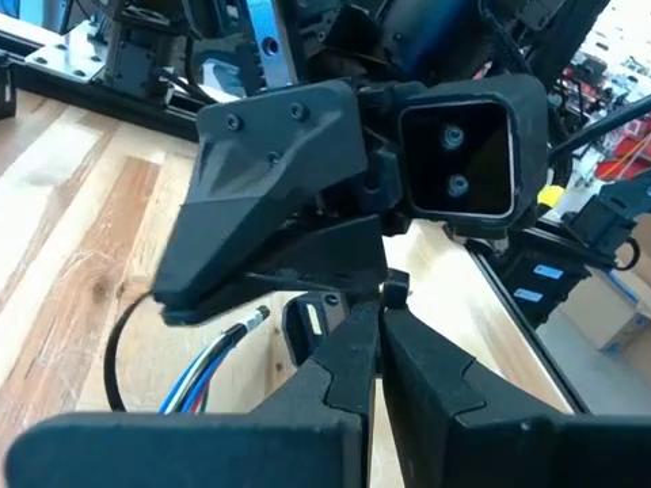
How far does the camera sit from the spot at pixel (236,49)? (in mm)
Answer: From where the picture was taken, the spot at pixel (236,49) is about 161 millimetres away.
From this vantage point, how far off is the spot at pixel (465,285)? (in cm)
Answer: The range from the camera to the spot at pixel (465,285) is 40.9 centimetres.
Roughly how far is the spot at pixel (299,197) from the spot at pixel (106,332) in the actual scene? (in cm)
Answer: distance from the spot at pixel (299,197) to the spot at pixel (106,332) is roughly 14.3 centimetres
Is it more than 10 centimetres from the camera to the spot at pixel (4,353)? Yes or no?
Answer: yes
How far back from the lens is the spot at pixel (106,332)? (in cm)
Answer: Seen from the camera, the spot at pixel (106,332) lies at a depth of 21.6 centimetres.
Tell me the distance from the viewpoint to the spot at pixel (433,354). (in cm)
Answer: The distance between the lens and the spot at pixel (433,354) is 7.5 centimetres.
